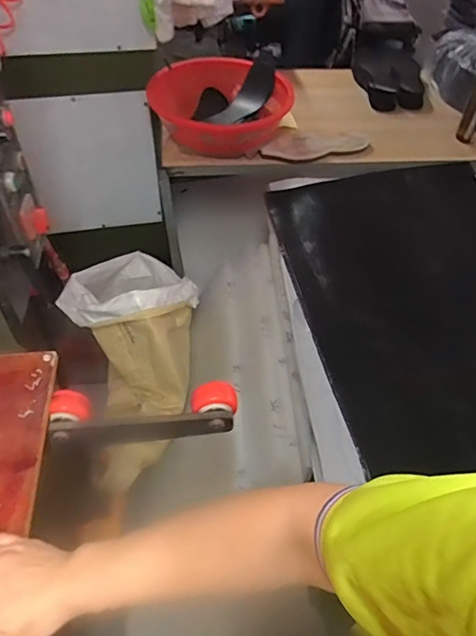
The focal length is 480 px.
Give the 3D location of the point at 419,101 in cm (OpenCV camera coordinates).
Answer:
(60.4, -71.9, 159.8)

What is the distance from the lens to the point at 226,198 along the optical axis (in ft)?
5.478

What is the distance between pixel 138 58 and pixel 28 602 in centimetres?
137.4

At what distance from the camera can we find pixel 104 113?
146.5cm

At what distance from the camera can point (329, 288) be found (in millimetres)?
1037

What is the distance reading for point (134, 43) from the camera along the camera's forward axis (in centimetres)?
132.5

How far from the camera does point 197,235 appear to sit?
5.492 feet

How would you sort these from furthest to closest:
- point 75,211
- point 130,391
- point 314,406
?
point 75,211 > point 130,391 > point 314,406

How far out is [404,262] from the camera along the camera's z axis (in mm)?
1070

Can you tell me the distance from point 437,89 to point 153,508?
1667mm

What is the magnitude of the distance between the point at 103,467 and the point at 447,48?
1.731 meters

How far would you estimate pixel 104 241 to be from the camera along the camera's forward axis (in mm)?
1729

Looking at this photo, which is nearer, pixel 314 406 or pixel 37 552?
pixel 37 552

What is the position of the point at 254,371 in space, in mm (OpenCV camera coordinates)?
(35, 115, 1032)

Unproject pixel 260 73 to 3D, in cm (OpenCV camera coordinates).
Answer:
(6.7, -74.1, 145.9)

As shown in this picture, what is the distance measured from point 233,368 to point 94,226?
0.885m

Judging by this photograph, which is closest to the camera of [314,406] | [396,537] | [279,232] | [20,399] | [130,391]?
[396,537]

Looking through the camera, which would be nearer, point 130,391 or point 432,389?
point 432,389

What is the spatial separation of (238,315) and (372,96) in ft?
3.322

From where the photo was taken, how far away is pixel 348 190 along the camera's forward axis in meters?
1.249

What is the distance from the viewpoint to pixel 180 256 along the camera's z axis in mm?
1629

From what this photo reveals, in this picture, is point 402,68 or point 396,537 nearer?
point 396,537

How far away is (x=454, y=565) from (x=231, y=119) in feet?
4.544
